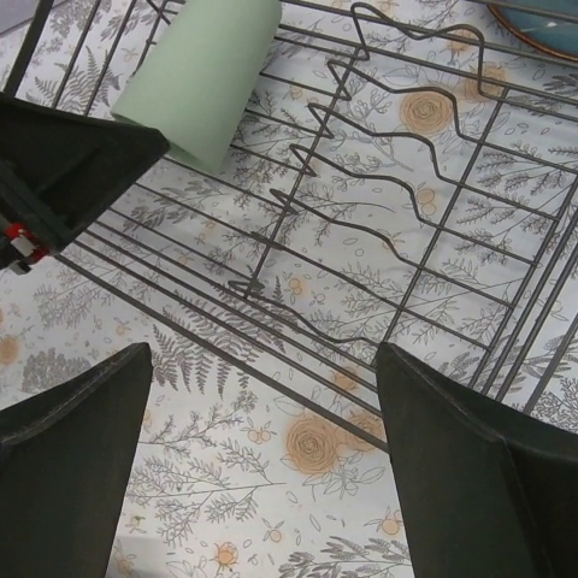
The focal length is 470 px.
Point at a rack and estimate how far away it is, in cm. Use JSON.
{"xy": [189, 249], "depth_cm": 40.9}
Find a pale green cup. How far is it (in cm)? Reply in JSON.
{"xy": [189, 90], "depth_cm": 30.7}
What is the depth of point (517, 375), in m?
0.311
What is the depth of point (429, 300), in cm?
33.5
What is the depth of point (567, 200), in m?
0.307
